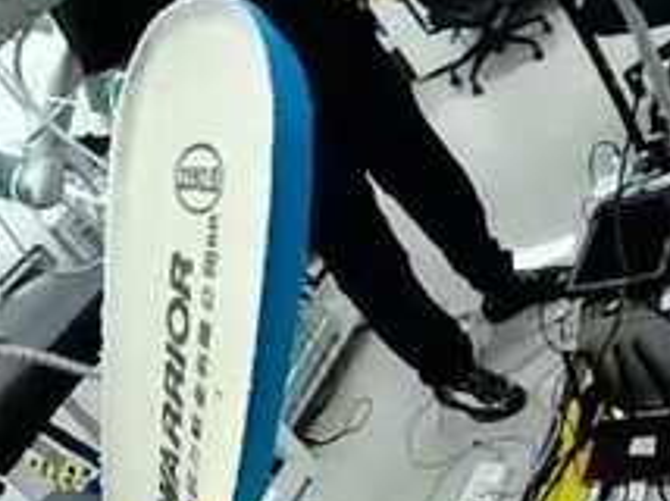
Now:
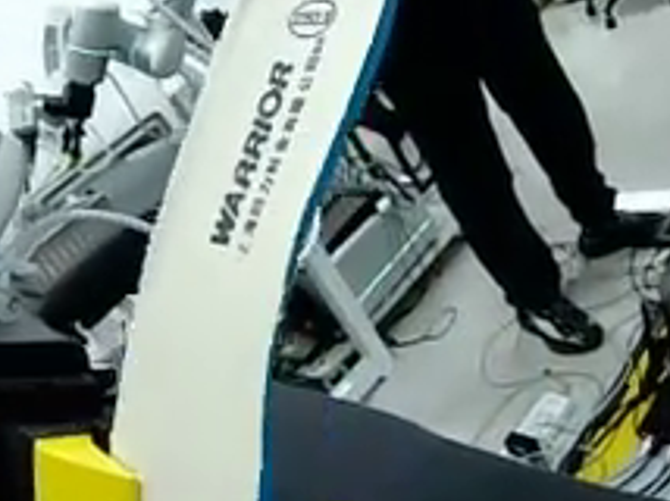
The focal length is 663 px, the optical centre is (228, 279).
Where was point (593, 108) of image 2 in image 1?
[476, 174]
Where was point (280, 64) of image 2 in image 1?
moved
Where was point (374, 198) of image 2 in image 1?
hidden
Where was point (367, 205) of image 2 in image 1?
hidden
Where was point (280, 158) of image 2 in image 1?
moved
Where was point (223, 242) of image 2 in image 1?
moved
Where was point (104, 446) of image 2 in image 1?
out of view
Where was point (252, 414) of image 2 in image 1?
moved
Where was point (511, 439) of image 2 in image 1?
out of view
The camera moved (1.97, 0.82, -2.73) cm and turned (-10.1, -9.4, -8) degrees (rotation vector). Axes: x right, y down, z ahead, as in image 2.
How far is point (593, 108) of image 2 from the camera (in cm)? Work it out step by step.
In image 1: (476, 174)
Lens distortion: too large to triangulate
Depth ≈ 221.3 cm
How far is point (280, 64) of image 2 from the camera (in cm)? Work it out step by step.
In image 1: it moved, so can't triangulate
Depth ≈ 16.6 cm
